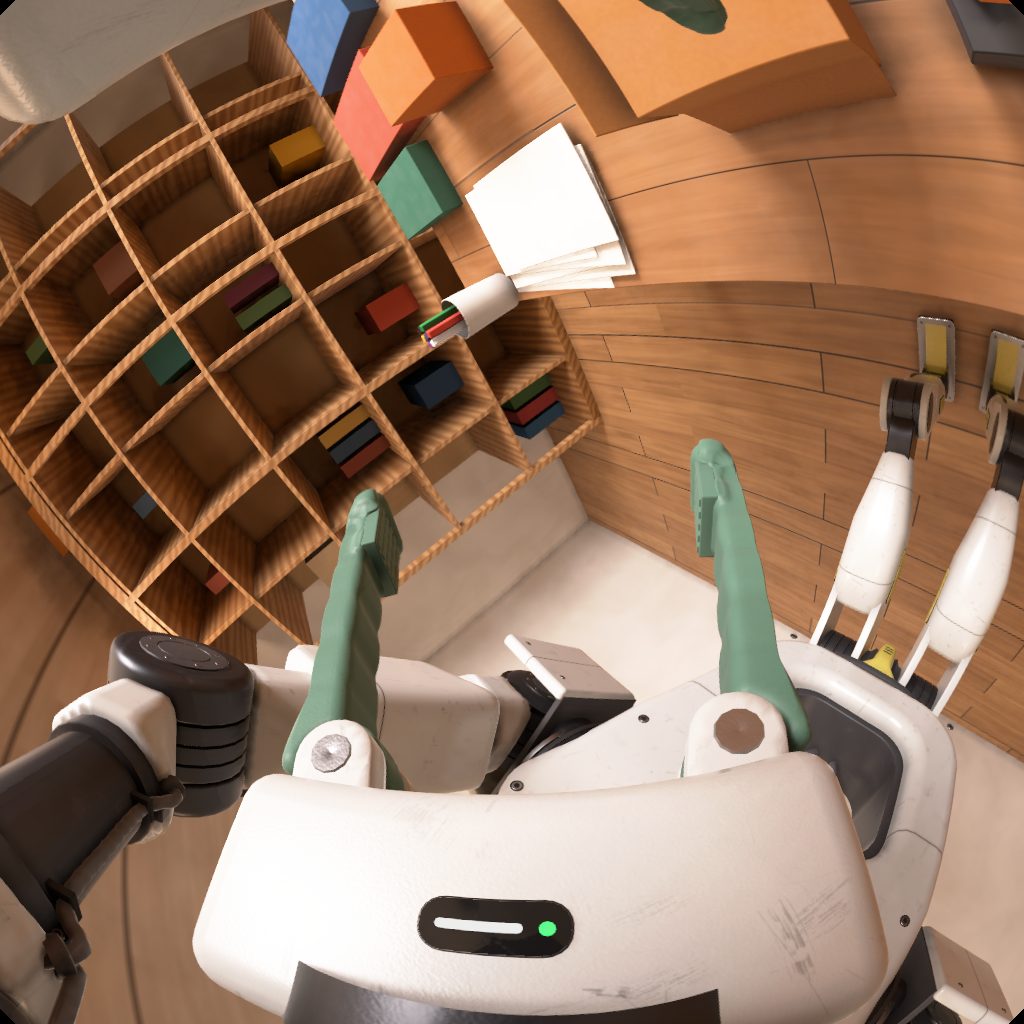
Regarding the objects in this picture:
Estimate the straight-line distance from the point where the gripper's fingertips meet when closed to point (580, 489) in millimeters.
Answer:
3021

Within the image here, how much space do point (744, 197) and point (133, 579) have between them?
7.340 feet

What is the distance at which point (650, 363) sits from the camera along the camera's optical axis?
1.662m

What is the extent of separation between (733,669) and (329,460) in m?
2.354

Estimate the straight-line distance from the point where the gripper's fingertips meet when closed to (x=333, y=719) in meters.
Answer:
0.119

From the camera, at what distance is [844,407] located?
40.10 inches

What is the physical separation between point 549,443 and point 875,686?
2693mm

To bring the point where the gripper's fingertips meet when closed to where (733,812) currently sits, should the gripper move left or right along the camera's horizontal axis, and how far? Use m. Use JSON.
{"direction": "right", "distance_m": 0.017}

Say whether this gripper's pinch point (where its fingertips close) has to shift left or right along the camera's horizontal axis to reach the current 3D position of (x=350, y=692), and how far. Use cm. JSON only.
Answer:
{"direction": "left", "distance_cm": 5.0}

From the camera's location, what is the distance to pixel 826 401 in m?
1.067

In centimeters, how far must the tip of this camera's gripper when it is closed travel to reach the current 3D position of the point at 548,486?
293.4

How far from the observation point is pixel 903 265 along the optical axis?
22.4 centimetres

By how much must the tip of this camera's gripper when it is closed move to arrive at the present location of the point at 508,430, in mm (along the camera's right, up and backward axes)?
(-27, 376, -1817)

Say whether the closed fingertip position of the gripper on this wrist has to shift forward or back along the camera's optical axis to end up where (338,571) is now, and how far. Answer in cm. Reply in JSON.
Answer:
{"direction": "back", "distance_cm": 4.2}

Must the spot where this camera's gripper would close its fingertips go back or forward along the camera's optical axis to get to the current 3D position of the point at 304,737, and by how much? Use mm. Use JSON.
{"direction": "back", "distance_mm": 99}

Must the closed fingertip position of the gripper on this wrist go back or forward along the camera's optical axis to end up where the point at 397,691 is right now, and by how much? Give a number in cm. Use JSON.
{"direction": "forward", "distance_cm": 12.7}

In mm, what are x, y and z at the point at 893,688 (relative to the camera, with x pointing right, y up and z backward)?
(505, -233, -375)

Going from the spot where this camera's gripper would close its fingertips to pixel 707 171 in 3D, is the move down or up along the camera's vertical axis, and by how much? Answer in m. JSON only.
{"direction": "up", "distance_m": 0.353}

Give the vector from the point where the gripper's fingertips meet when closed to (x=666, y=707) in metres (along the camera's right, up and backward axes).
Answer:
(0.155, -0.216, -0.233)

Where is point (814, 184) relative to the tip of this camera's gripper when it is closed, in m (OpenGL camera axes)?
(0.267, 0.295, -0.066)
